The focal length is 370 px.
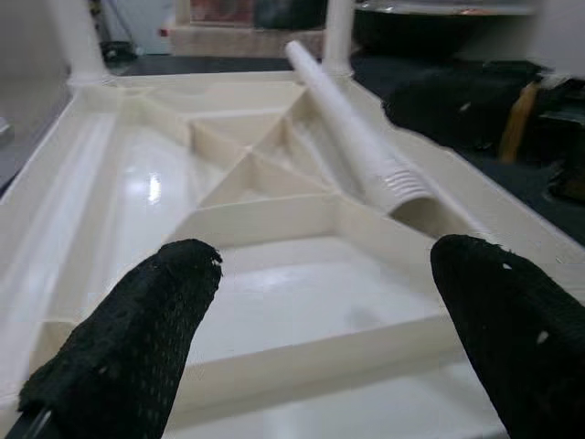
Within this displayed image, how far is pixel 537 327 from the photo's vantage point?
0.063 m

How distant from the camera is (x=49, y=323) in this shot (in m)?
0.137

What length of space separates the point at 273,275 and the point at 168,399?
0.130m

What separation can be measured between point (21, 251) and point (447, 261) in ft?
0.628

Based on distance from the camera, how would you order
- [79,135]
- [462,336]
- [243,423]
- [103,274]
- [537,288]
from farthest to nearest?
[79,135] > [103,274] > [243,423] > [462,336] > [537,288]

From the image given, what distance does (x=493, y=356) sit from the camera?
7.5 centimetres

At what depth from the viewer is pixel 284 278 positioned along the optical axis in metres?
0.200

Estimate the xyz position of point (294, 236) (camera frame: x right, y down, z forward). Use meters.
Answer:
(0.001, 0.010, 0.231)

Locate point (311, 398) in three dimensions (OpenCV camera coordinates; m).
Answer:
(0.007, 0.066, 0.138)

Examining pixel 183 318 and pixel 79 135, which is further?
pixel 79 135

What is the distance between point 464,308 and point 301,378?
0.078 m

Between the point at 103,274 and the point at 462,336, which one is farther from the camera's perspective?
the point at 103,274

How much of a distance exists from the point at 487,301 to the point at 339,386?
84mm

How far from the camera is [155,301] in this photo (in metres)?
0.070

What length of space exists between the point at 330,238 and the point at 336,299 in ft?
0.169

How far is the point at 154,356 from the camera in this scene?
0.066 metres

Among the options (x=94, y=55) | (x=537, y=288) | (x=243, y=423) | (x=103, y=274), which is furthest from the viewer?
(x=94, y=55)

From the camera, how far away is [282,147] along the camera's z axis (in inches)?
12.83

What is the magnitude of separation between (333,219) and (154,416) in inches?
7.19

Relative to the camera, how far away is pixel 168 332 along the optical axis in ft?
0.235

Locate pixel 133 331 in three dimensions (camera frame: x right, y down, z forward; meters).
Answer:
(-0.026, 0.018, 0.062)

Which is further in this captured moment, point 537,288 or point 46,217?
point 46,217

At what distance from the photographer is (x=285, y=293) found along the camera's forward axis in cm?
19.0
